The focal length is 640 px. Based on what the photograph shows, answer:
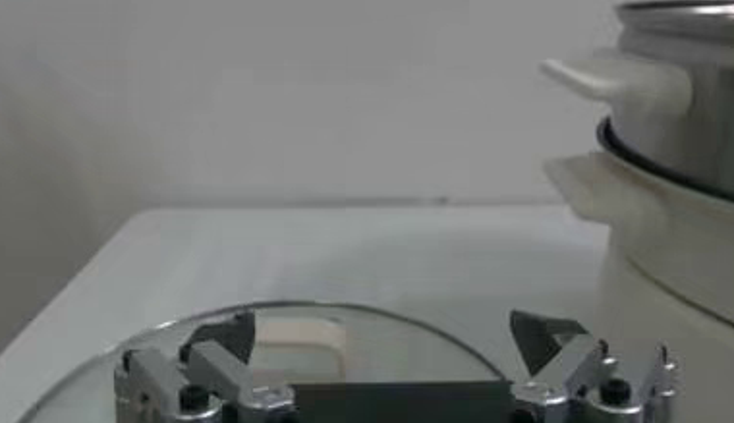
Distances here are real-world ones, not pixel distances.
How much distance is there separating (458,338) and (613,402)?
0.929 feet

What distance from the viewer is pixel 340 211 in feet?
2.18

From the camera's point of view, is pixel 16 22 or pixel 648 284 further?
pixel 16 22

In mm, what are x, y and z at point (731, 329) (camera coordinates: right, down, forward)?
(159, 51, 282)

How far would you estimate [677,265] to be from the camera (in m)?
0.30

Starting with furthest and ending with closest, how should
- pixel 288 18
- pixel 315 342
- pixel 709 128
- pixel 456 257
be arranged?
pixel 288 18, pixel 456 257, pixel 315 342, pixel 709 128

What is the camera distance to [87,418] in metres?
0.36

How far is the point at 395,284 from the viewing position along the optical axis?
0.52m

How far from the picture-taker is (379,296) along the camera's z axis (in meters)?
0.50

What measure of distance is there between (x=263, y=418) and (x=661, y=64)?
0.23 metres

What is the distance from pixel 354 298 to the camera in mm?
494

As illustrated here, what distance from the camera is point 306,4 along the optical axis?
2.021 ft

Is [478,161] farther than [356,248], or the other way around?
[478,161]

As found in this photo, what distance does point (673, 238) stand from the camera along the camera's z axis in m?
0.30

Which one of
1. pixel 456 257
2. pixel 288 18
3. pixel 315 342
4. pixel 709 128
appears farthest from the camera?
pixel 288 18

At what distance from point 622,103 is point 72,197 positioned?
0.60 meters

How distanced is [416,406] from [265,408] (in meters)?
0.04

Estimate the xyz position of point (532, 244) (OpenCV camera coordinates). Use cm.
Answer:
(15.0, 2.9, 58.6)

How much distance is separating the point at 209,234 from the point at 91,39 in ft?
0.77

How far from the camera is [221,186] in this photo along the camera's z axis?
686 millimetres

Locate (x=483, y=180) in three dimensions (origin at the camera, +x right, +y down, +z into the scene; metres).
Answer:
(0.124, -0.034, 0.680)

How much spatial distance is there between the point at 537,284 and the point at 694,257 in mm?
228

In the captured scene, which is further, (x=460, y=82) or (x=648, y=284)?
(x=460, y=82)
